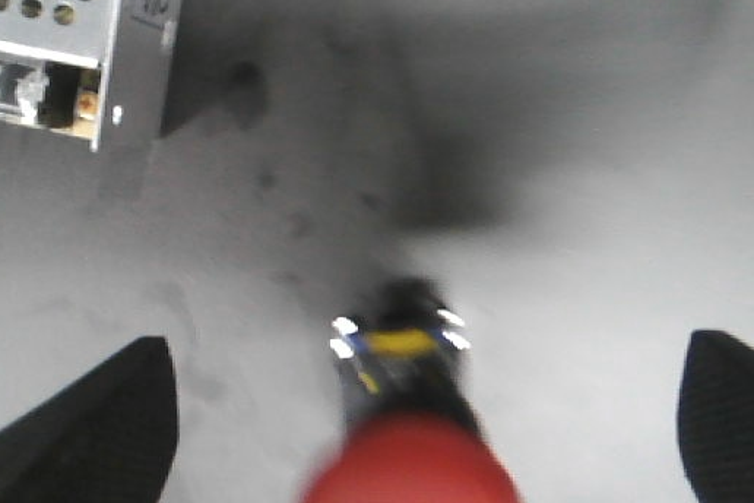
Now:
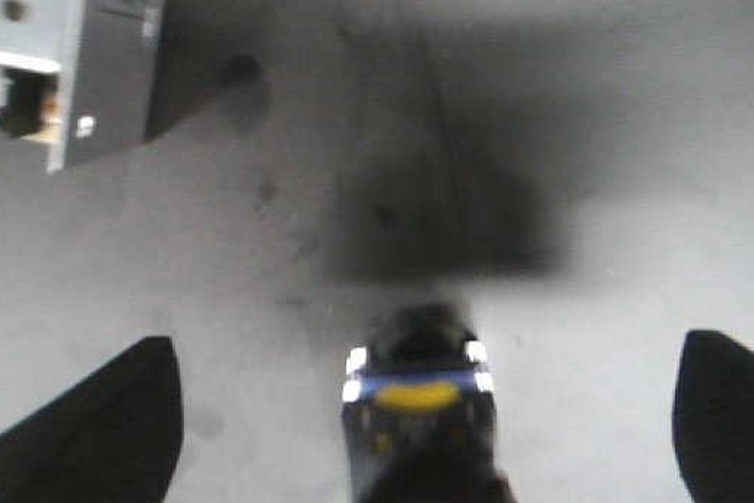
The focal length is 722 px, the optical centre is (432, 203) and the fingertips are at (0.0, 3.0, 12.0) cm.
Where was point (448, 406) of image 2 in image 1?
[428, 358]
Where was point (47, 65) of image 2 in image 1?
[88, 61]
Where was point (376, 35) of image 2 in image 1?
[360, 45]
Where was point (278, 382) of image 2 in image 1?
[275, 350]
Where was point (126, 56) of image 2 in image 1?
[149, 59]
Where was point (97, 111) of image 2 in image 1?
[126, 103]
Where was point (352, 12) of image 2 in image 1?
[340, 26]
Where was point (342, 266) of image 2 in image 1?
[332, 246]
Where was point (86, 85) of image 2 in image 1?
[119, 79]
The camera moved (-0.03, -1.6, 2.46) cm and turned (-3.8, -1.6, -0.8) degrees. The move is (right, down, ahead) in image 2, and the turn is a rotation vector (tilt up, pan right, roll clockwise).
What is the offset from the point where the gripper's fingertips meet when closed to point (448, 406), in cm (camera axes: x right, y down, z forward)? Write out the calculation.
Same point in image 1: (428, 358)
Lens distortion: small
Corrected for the turn = (428, 358) rotated by (3.8, 1.6, 0.8) degrees = (446, 309)
Disparity in y = 309 - 406 = -97 px
Pixels from centre = 309 - 203 = 106 px
Depth = (focal length * move down - pixels from centre * move ahead) / disparity = (722 * (-1.6) - 106 * 2.46) / (-97) = (-1155.2 - 260.76) / (-97) = -1415.96 / (-97) = 14.6 cm
Right of the camera = (x - centre x) * depth / focal length = (448 - 432) * 14.6 / 722 = 0.3 cm
Down from the camera = (y - centre y) * depth / focal length = (406 - 203) * 14.6 / 722 = 4.1 cm
From the fingertips = (right, down, depth) - fingertips = (0.3, 4.1, 14.6) - (0.0, 3.0, 12.0) = (0.3, 1.1, 2.6) cm
Between the fingers? no
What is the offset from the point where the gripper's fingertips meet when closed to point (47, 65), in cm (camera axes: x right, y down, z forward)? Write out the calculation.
Same point in image 1: (88, 61)
Lens distortion: small
Corrected for the turn = (88, 61) rotated by (3.8, 1.6, 0.8) degrees = (110, 8)
Disparity in x = 110 - 47 = 63 px
Pixels from centre = 110 - 432 = -322 px
Depth = (focal length * move right - pixels from centre * move ahead) / disparity = (722 * (-0.03) - (-322) * 2.46) / 63 = (-21.66 - (-792.12)) / 63 = 770.46 / 63 = 12.2 cm
Right of the camera = (x - centre x) * depth / focal length = (47 - 432) * 12.2 / 722 = -6.5 cm
Down from the camera = (y - centre y) * depth / focal length = (65 - 203) * 12.2 / 722 = -2.3 cm
From the fingertips = (right, down, depth) - fingertips = (-6.5, -2.3, 12.2) - (0.0, 3.0, 12.0) = (-6.5, -5.3, 0.2) cm
Between the fingers? no
